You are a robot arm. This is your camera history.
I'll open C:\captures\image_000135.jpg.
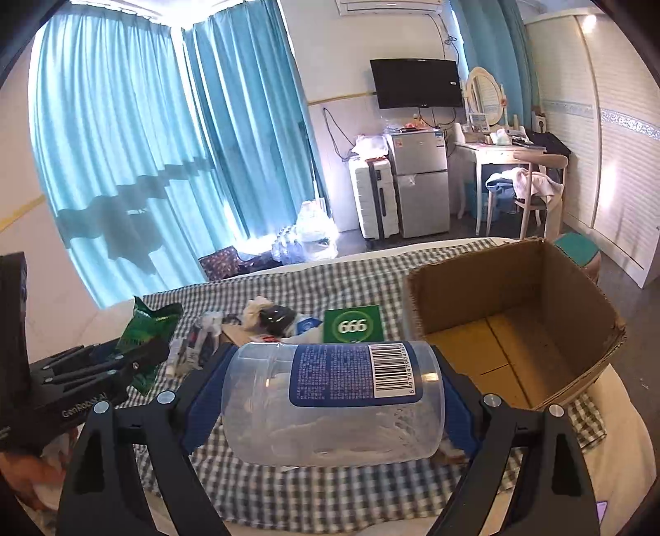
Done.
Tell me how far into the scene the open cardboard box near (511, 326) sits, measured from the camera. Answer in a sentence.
Its depth is about 14.3 inches.
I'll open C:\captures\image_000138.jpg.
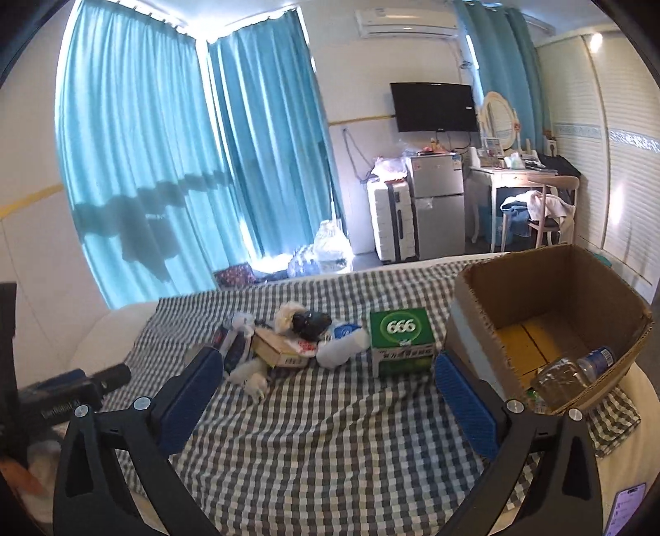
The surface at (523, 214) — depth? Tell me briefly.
Maybe 50.5 inches.
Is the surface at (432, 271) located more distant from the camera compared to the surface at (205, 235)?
No
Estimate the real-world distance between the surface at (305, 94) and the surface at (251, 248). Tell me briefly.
Roughly 59.1 inches in a straight line.
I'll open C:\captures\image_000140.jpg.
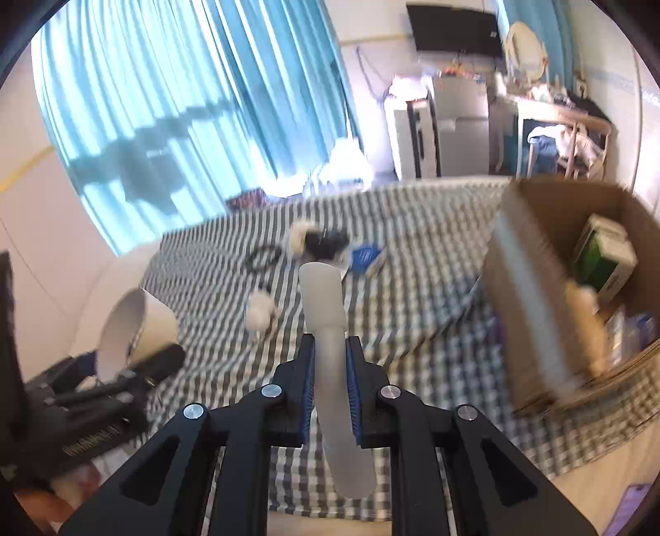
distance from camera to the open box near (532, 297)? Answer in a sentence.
I'd estimate 6.6 inches.
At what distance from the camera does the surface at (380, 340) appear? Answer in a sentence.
It's roughly 11.6 inches from the lens.
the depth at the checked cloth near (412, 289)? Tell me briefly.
Roughly 13.7 inches from the viewpoint.
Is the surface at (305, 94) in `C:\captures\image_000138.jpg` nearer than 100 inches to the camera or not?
Yes
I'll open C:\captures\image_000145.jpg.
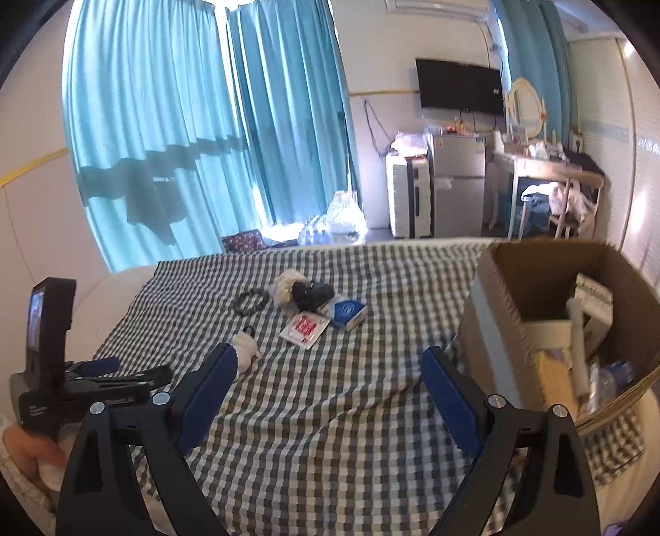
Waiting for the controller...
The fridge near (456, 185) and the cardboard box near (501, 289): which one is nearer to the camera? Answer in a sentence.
The cardboard box is nearer the lens.
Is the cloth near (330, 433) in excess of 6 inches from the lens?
Yes
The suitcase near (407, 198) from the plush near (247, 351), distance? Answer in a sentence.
That's roughly 61.3 inches.
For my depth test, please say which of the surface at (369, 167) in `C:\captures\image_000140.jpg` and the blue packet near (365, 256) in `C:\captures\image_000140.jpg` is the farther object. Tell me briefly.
The surface at (369, 167) in `C:\captures\image_000140.jpg`, by depth.
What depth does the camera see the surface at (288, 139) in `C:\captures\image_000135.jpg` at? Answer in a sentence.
Its depth is about 74.9 inches.
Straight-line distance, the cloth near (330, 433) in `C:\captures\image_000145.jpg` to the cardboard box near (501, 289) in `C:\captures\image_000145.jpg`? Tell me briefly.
Just about 9.6 inches.
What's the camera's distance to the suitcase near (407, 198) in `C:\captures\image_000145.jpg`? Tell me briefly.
Roughly 63.7 inches from the viewpoint.
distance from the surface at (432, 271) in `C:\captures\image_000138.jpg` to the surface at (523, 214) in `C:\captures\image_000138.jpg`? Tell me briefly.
approx 52.2 inches
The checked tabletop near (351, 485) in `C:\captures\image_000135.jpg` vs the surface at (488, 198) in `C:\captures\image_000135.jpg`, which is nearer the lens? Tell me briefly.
The checked tabletop near (351, 485) in `C:\captures\image_000135.jpg`.
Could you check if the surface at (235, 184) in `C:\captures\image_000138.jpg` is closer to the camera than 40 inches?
No
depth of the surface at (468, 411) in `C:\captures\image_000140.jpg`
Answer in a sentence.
That's 2.4 inches.
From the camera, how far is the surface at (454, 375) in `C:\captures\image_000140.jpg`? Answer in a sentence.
It's about 9.8 inches away.
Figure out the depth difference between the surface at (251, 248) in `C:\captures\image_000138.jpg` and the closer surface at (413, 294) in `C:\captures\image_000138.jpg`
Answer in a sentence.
The surface at (251, 248) in `C:\captures\image_000138.jpg` is farther by 72.5 inches.
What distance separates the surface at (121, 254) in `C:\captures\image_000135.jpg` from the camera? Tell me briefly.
Roughly 36.9 inches from the viewpoint.
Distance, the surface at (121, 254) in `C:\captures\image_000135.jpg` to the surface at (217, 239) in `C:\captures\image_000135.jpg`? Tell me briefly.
Just about 43.5 inches.
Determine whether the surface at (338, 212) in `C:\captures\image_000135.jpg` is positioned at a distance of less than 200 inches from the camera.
Yes
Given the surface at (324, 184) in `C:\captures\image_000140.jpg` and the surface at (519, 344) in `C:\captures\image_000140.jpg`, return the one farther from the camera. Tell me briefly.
the surface at (324, 184) in `C:\captures\image_000140.jpg`
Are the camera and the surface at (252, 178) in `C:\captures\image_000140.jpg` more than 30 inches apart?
Yes
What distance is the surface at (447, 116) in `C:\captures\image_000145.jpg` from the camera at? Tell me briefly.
Roughly 60.7 inches from the viewpoint.
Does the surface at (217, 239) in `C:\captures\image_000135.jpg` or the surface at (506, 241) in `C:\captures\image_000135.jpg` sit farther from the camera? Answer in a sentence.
I'd go with the surface at (217, 239) in `C:\captures\image_000135.jpg`.
